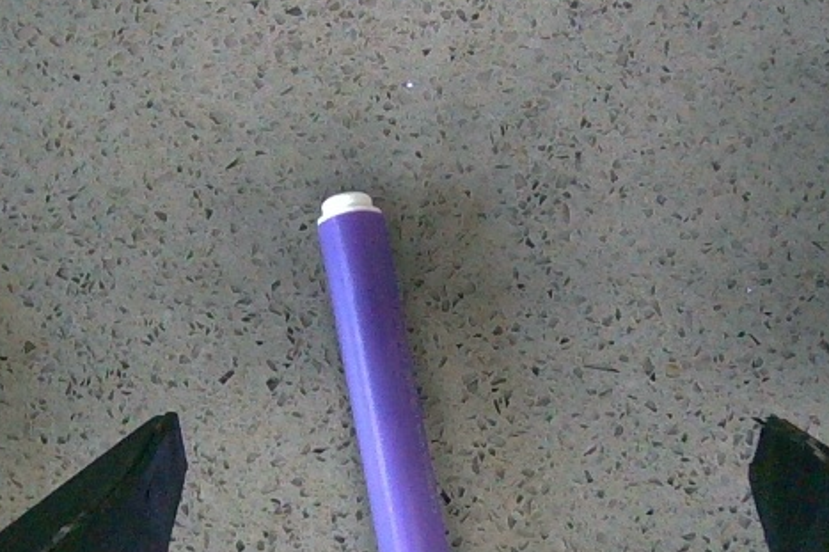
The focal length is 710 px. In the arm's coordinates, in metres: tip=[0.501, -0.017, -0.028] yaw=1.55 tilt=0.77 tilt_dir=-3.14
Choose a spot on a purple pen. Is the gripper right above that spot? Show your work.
Purple pen: at (391, 448)
Spot straight below the gripper: (439, 455)
Error right in the picture ≈ -0.011 m
Error up in the picture ≈ 0.002 m
Picture right, in the arm's axes = (cos(yaw), sin(yaw)) = (cos(1.55), sin(1.55)) = (0.021, 1.000)
Picture up, in the arm's axes = (-sin(yaw), cos(yaw)) = (-1.000, 0.021)
Move = error right * picture right + error up * picture up = -0.011 * (0.021, 1.000) + 0.002 * (-1.000, 0.021) = (-0.002, -0.011) m
New position = tip + move = (0.501, -0.017) + (-0.002, -0.011) = (0.499, -0.028) m
Length of the move = sqrt((-0.002)^2 + (-0.011)^2) = 0.011 m
Lined up (within 0.02 m)? 0.011 < 0.02, so yes
